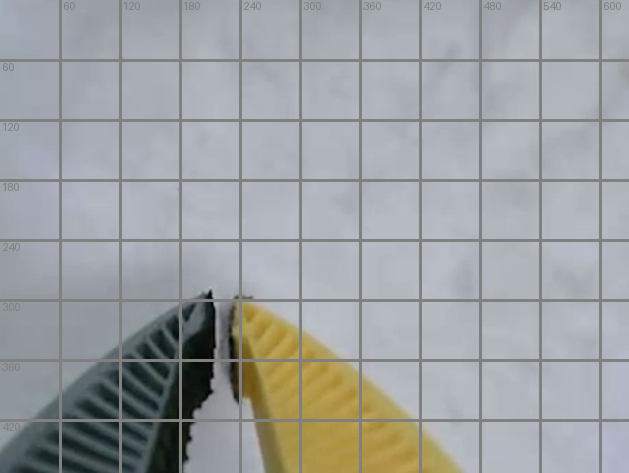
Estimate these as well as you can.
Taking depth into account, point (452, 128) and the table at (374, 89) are 1.8 cm apart.
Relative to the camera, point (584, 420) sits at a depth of 13.6 cm.
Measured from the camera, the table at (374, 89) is 13.3 cm away.
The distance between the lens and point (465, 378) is 13.6 cm.
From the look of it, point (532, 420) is 13.6 cm from the camera.
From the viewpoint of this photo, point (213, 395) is 13.6 cm away.
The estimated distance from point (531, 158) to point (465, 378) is 4.8 cm.
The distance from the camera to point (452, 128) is 13.4 cm.
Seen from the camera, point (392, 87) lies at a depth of 13.3 cm.
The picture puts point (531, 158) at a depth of 13.4 cm.
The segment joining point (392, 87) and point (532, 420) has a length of 7.6 cm.
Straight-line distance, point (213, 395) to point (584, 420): 7.8 cm.
